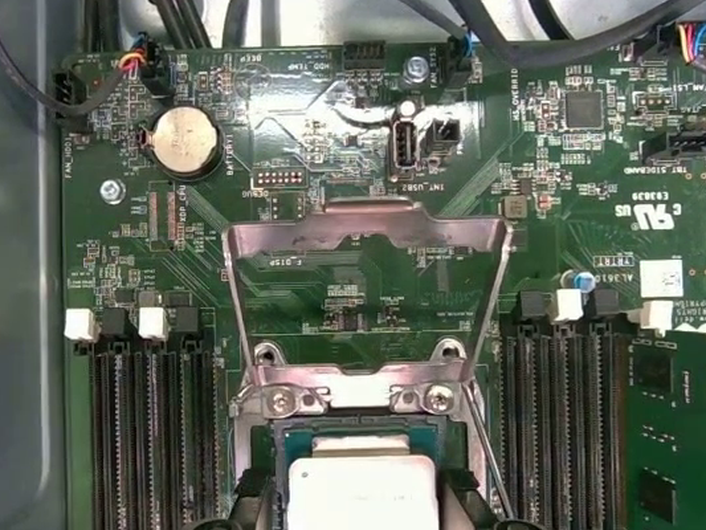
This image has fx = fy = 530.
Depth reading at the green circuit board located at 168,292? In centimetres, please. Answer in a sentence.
It's roughly 15.8 cm from the lens.
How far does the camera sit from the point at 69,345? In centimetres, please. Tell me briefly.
Maybe 15.4 cm.
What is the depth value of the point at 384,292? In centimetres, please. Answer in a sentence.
That's 16.1 cm.
